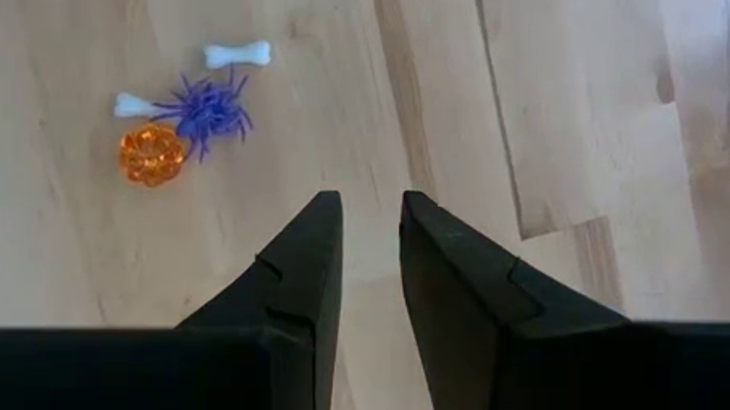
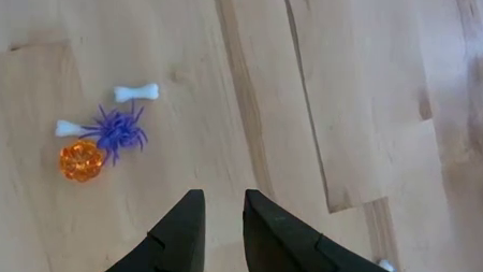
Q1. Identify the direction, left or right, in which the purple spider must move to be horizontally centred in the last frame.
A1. Right.

